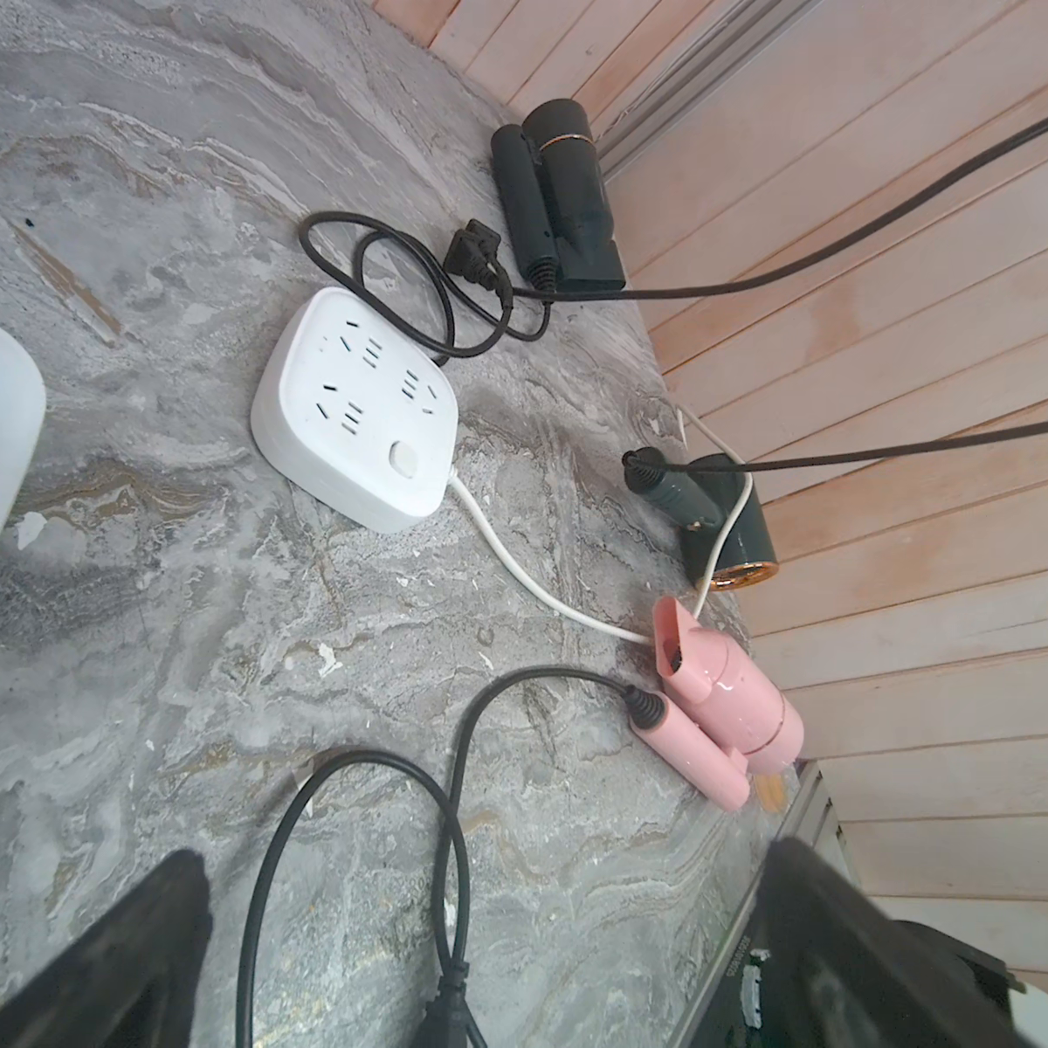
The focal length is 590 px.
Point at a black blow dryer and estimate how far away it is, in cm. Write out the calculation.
Location: (544, 162)
Endpoints: (532, 111), (575, 290)
Apparent span = sqrt((575 - 532)^2 + (290 - 111)^2) = 184 px
True span: about 15.8 cm
Depth = focal length * true span / apparent span = 590 * 15.8 / 184 = 50.7 cm
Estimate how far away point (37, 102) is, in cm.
23.6
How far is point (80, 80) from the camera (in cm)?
25.2
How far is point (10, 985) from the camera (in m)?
0.160
